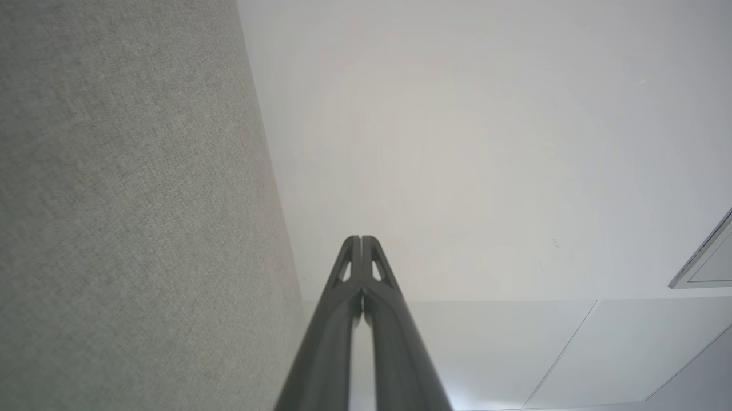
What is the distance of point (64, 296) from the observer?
12.0 cm

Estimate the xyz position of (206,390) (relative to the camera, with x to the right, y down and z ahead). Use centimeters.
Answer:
(-12.9, 15.9, 22.0)

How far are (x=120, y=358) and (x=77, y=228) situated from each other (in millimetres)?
78

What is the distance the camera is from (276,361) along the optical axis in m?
0.386

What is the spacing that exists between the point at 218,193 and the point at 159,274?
86 mm

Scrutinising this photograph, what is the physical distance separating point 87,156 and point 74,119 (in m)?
0.018

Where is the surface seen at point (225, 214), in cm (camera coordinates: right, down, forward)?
(-12.6, 1.7, 25.2)

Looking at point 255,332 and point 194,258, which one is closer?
point 194,258

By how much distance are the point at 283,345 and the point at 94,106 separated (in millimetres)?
390

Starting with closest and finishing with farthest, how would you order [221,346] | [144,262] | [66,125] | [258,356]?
[66,125]
[144,262]
[221,346]
[258,356]

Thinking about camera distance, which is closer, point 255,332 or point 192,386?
point 192,386

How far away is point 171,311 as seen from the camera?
7.25 inches

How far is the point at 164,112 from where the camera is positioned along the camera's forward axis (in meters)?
0.180

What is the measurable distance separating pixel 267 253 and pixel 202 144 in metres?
0.177

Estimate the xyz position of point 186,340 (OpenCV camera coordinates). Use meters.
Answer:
(-0.129, 0.105, 0.197)

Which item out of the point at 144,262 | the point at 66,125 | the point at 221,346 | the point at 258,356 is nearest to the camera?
the point at 66,125

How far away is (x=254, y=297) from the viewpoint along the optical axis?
313mm

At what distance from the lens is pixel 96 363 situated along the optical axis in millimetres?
134

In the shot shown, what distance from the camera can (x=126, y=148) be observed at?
0.498 ft

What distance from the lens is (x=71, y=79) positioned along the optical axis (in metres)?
0.122

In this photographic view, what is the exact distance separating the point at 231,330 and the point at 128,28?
0.247 meters

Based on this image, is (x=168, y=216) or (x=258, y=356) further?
(x=258, y=356)

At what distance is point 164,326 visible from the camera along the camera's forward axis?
0.178 metres
